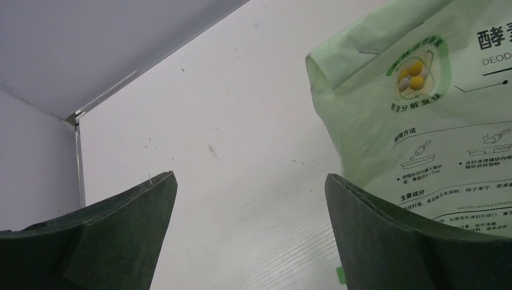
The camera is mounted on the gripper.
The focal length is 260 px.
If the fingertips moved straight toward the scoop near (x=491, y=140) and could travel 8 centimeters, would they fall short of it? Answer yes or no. yes
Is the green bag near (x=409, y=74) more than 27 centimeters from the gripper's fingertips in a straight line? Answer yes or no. no
